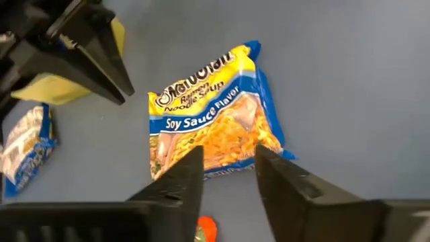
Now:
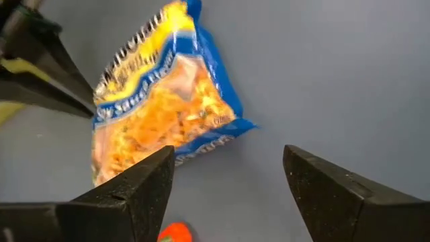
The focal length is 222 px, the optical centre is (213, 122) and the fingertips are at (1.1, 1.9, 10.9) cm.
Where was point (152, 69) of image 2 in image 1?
[218, 97]
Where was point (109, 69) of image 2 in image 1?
[175, 87]
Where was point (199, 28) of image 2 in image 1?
[258, 70]
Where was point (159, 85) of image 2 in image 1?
[224, 112]
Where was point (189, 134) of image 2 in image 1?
[245, 155]
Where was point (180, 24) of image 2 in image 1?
[245, 66]
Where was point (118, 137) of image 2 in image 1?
[184, 145]
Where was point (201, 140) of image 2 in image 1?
[251, 160]
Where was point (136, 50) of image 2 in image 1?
[205, 79]
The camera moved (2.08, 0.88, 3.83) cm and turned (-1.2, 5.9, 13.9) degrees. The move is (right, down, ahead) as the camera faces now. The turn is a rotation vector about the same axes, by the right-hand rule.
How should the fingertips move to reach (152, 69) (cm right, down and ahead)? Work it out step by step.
Same point in image 1: (218, 97)
Lens distortion: small
Without the rotation = (218, 97) rotated by (1.2, -5.9, -13.9) degrees = (189, 95)
Disparity in x = 189 - 152 = 37 px
Pixels from centre = 189 - 213 = -24 px
Depth = (focal length * move right - pixels from centre * move ahead) / disparity = (222 * 2.08 - (-24) * 3.83) / 37 = (461.76 - (-91.92)) / 37 = 553.68 / 37 = 15.0 cm
Right of the camera = (x - centre x) * depth / focal length = (152 - 213) * 15.0 / 222 = -4.1 cm
Down from the camera = (y - centre y) * depth / focal length = (69 - 122) * 15.0 / 222 = -3.6 cm
Offset = (right, down, depth) - fingertips = (-4.1, -3.6, 15.0) - (1.1, 1.9, 10.9) = (-5.2, -5.5, 4.1) cm
Between the fingers? no
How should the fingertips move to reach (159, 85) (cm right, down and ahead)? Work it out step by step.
Same point in image 1: (224, 112)
Lens distortion: small
Without the rotation = (224, 112) rotated by (1.2, -5.9, -13.9) degrees = (198, 108)
Disparity in x = 198 - 159 = 39 px
Pixels from centre = 198 - 213 = -15 px
Depth = (focal length * move right - pixels from centre * move ahead) / disparity = (222 * 2.08 - (-15) * 3.83) / 39 = (461.76 - (-57.45)) / 39 = 519.21 / 39 = 13.3 cm
Right of the camera = (x - centre x) * depth / focal length = (159 - 213) * 13.3 / 222 = -3.2 cm
Down from the camera = (y - centre y) * depth / focal length = (85 - 122) * 13.3 / 222 = -2.2 cm
Offset = (right, down, depth) - fingertips = (-3.2, -2.2, 13.3) - (1.1, 1.9, 10.9) = (-4.3, -4.1, 2.4) cm
Between the fingers? no
